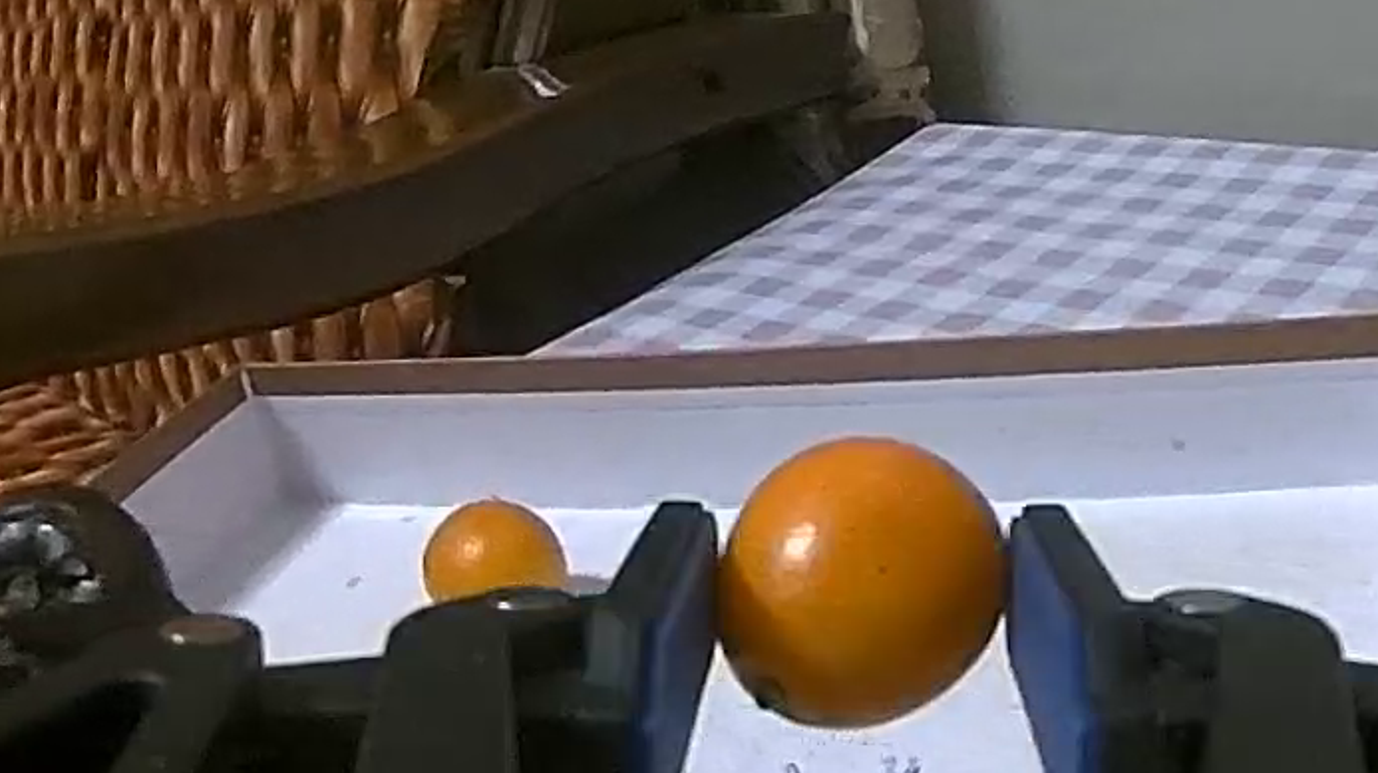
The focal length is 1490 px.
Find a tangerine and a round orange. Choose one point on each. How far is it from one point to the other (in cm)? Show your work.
Tangerine: at (484, 545), depth ~ 32.0 cm
Round orange: at (860, 563), depth ~ 13.3 cm
Difference in the image plane ~ 9.7 cm
Depth difference = 32.0 - 13.3 = 18.7 cm
Straight-line distance = sqrt(difference in the image plane**2 + depth difference**2) = sqrt(9.7**2 + 18.7**2) = 21.1 cm
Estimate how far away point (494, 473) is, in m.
0.392
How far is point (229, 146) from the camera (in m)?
0.794
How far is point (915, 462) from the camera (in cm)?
14.4
